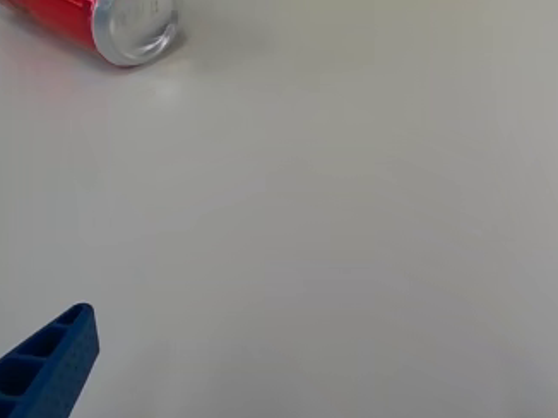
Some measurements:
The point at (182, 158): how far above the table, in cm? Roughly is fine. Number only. 0
